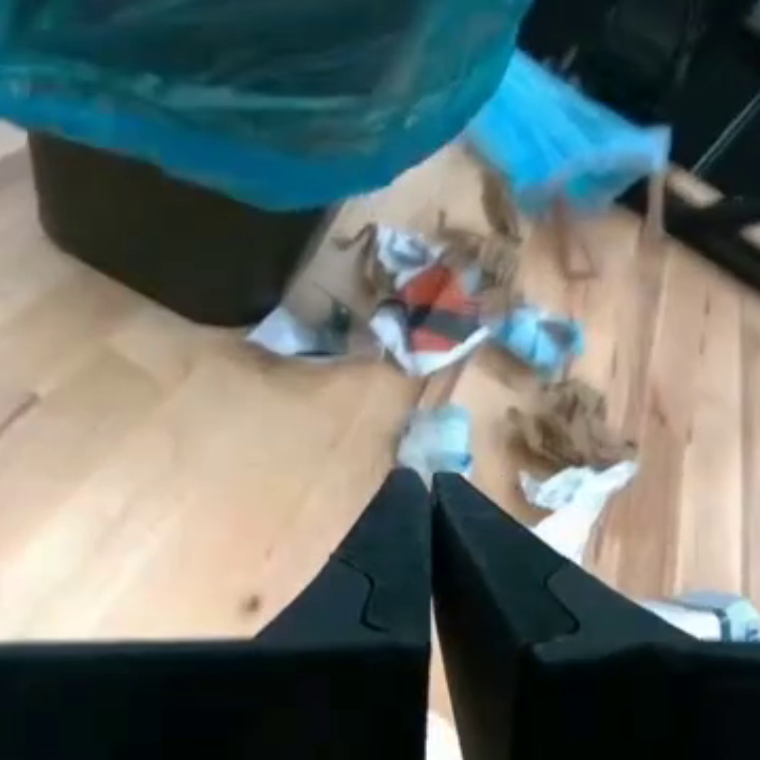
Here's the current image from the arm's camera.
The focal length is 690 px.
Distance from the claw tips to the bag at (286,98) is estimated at 15.1 centimetres.
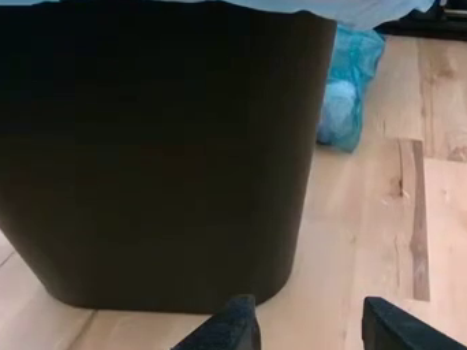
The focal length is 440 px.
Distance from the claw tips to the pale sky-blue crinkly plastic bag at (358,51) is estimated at 35.5 centimetres.
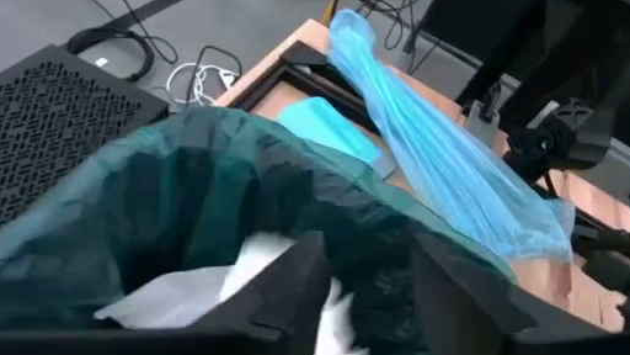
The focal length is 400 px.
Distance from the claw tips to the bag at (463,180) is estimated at 41.0 centimetres.
